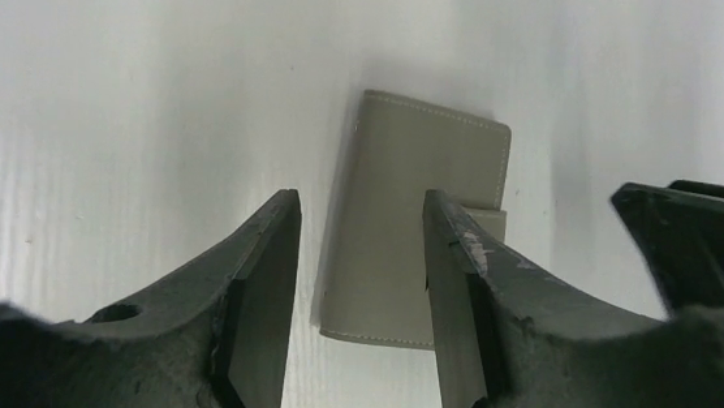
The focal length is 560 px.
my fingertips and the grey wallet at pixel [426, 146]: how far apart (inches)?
I'd put it at 4.6 in.
